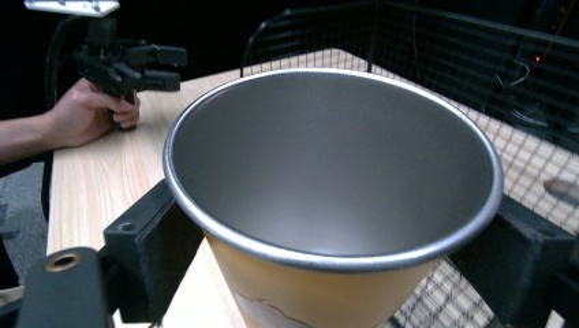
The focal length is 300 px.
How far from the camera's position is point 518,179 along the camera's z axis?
34.8cm

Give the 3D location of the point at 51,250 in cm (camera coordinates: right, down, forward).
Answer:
(-23.4, 8.6, 28.9)

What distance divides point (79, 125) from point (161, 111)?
0.13 meters

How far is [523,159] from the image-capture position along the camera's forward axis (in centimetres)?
38.0

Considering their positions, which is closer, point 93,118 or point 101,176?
point 101,176

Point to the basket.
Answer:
(410, 26)

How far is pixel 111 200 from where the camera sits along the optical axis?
0.34 meters

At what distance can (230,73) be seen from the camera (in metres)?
0.63

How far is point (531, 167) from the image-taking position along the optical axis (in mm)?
368

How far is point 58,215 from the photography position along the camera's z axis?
327mm

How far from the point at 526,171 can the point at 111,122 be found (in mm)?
571

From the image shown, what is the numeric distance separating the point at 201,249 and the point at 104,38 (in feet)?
0.94

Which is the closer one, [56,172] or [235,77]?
[56,172]

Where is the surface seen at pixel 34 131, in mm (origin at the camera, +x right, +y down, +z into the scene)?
(-348, -44, 404)

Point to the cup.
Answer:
[328, 157]

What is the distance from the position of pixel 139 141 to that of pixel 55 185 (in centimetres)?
11.6

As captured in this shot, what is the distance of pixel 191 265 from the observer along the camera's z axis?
27.3 centimetres

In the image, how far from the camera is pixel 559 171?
0.36 meters

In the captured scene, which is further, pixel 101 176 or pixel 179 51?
pixel 179 51
